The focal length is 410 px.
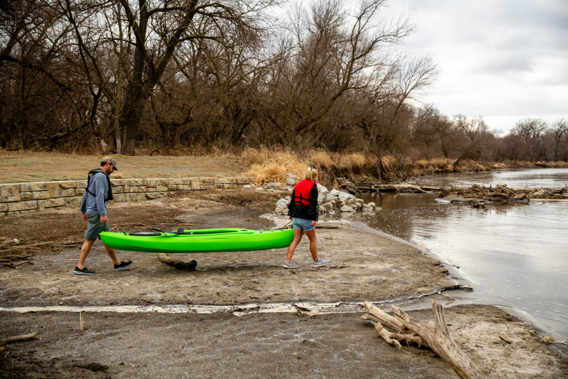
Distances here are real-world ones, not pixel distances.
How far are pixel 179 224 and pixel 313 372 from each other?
6426 mm

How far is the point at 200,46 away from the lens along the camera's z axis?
17516mm

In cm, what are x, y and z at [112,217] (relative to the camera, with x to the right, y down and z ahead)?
(-377, 61, 901)

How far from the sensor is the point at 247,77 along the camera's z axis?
19938mm

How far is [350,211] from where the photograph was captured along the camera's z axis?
43.7ft

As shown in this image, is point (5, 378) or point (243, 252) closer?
point (5, 378)

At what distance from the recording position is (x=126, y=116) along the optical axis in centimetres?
1734

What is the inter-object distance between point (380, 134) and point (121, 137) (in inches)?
641

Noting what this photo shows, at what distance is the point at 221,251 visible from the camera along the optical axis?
5781 mm

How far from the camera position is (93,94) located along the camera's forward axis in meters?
16.5

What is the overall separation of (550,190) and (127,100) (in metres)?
19.4

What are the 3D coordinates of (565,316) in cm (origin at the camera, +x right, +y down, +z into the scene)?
(323, 145, 471)

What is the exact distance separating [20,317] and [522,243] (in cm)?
914

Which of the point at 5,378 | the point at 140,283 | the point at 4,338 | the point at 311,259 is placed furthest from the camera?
the point at 311,259

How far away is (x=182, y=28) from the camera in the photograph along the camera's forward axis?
635 inches

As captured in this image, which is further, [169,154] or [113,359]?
[169,154]

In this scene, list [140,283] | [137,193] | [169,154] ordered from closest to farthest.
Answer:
[140,283] < [137,193] < [169,154]

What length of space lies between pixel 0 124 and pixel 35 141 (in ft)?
5.00

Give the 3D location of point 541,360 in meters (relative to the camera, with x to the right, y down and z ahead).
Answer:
(2.17, 1.44, 3.46)

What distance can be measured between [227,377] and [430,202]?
49.8 feet

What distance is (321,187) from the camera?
14.7 m

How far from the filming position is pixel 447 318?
4289 mm
